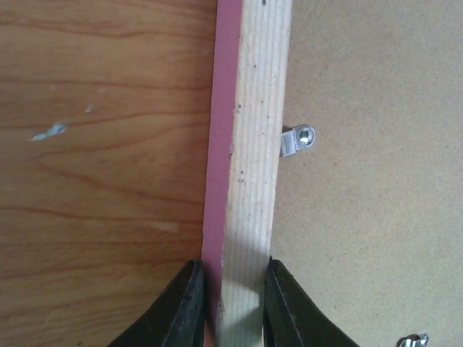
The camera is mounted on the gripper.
Is the small metal clip located at column 299, row 137 to your left, gripper-wise? Return JSON.

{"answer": false}

How far is it, along the gripper's heading, from the fingertips to the small metal clip located at column 299, row 137? Report lengths in metres. Return JSON.

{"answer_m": 0.029}

